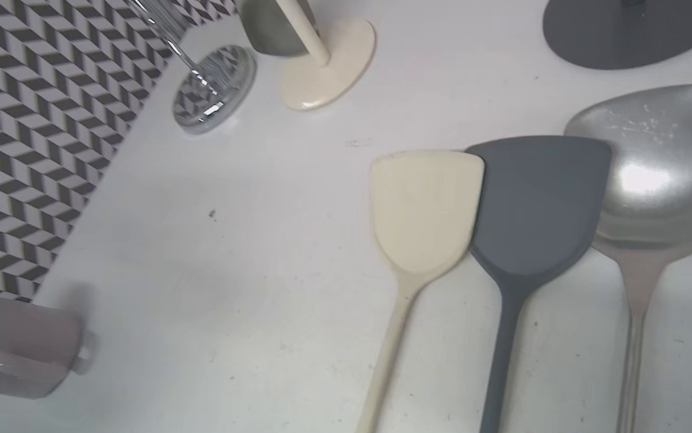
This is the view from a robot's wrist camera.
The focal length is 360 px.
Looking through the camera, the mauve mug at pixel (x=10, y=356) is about 38.5 centimetres away.
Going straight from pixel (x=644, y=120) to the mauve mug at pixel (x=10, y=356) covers 60.1 centimetres.
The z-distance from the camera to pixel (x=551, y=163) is 24.8 centimetres.
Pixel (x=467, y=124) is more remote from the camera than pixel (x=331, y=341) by 4.5 centimetres.
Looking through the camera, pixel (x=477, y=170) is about 27.3 centimetres away.
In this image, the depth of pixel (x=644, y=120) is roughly 22.5 centimetres.
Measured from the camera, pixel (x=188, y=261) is 40.2 centimetres away.
